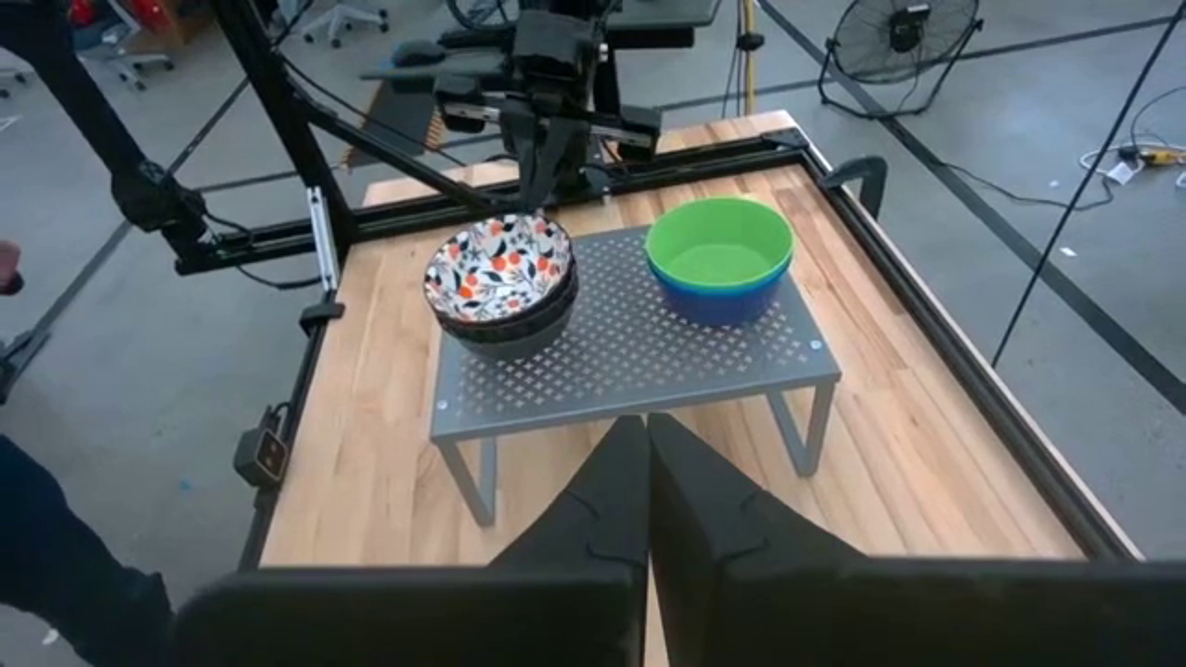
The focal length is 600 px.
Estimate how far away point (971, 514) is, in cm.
51.5
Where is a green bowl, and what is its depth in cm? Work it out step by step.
Location: (723, 239)
Endpoints: (645, 243), (792, 243)
Size in the image = 792 - 645 = 147 px
Actual size ~ 11.8 cm
Depth = focal length * actual size / size in the image = 600 * 11.8 / 147 = 48.2 cm
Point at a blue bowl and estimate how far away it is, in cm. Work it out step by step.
Location: (718, 306)
Endpoints: (665, 294), (776, 291)
Size in the image = sqrt((776 - 665)**2 + (294 - 291)**2) = 111 px
Actual size ~ 8.8 cm
Depth = focal length * actual size / size in the image = 600 * 8.8 / 111 = 47.6 cm
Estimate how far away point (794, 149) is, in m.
0.950
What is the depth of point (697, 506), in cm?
7.2
